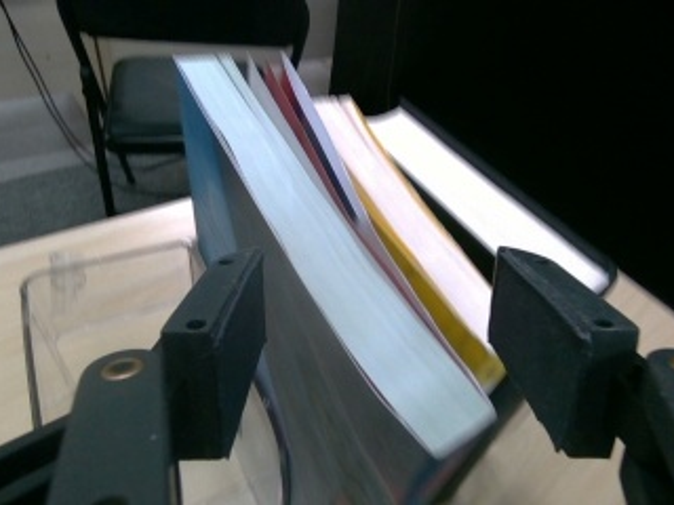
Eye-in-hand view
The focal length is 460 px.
> Quick one: pixel x=144, y=268 or pixel x=43, y=87, which is farther out from the camera?
pixel x=43, y=87
> How far away does pixel x=62, y=137 sit from the point where this was shot? Answer in meters.
1.38
> How far is pixel x=72, y=211 from where the picture was taken? Answer in meters.
1.32
